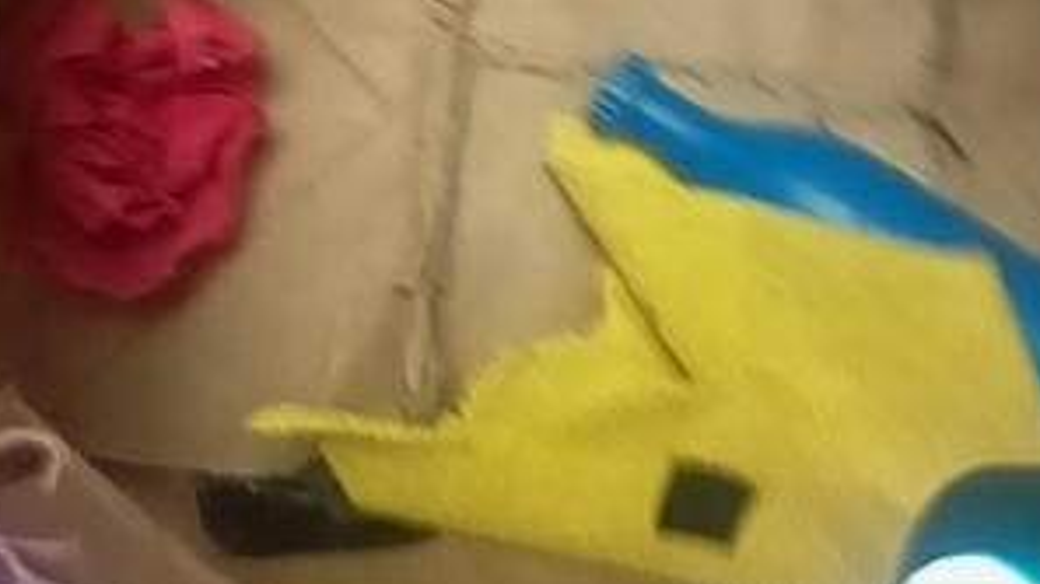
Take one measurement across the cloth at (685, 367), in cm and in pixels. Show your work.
True span ≈ 7.7 cm
Edges: (620, 565), (741, 200)
Span in the image = √((741 - 620)² + (565 - 200)²) = 385 px
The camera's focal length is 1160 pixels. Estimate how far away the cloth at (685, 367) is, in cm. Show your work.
Depth = focal length · true span / span in the image = 1160 · 7.7 / 385 = 23.2 cm
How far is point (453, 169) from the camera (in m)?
0.25
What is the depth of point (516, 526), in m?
0.23
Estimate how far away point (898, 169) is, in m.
0.24
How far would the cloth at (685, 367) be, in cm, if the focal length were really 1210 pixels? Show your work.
Depth = focal length · true span / span in the image = 1210 · 7.7 / 385 = 24.2 cm
